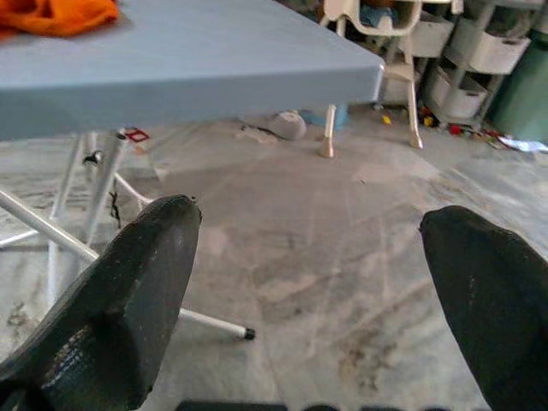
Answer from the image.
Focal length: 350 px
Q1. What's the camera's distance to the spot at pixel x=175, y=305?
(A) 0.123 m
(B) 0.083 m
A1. (B) 0.083 m

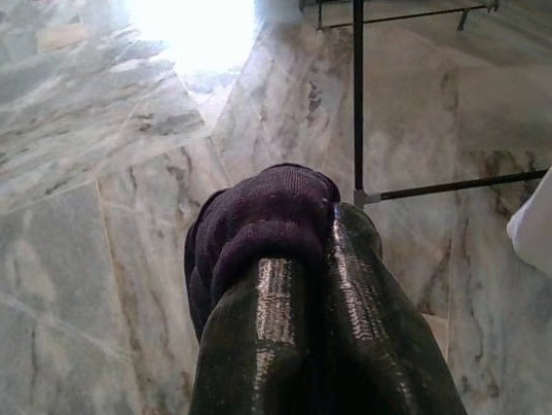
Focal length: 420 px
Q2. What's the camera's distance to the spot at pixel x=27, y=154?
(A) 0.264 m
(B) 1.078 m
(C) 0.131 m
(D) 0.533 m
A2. (B) 1.078 m

